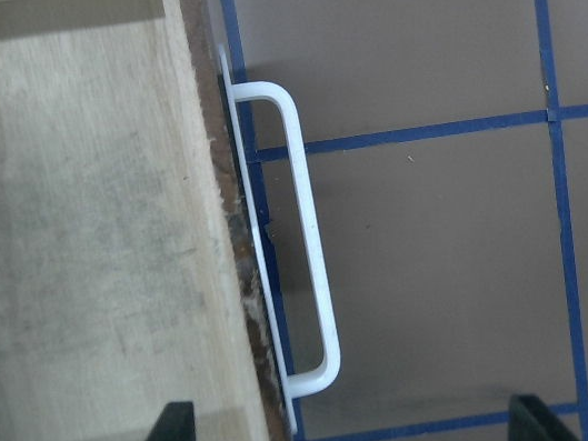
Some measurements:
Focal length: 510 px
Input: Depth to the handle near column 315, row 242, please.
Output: Maybe 0.278 m.
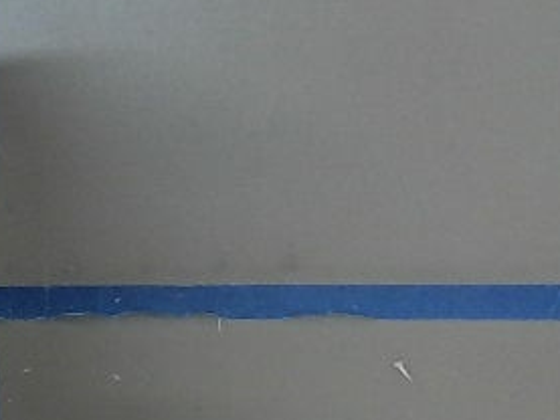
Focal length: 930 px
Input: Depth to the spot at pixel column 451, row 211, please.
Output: Maybe 0.266 m.
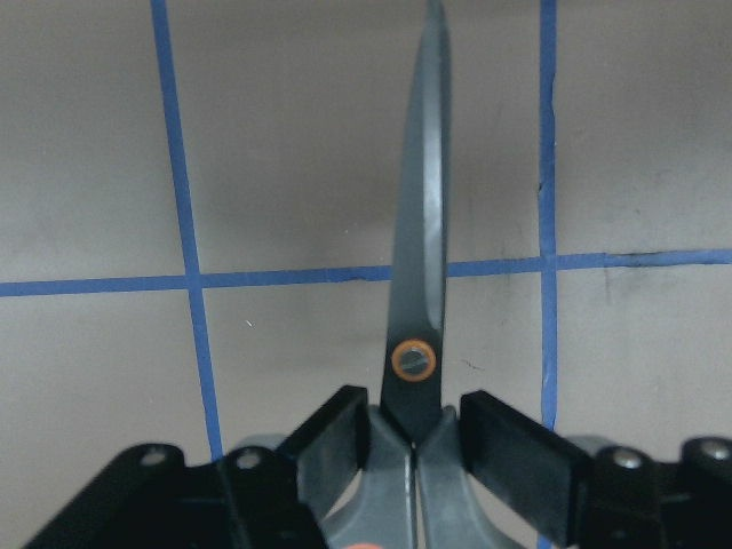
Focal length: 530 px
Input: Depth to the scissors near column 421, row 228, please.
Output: Maybe 0.139 m.
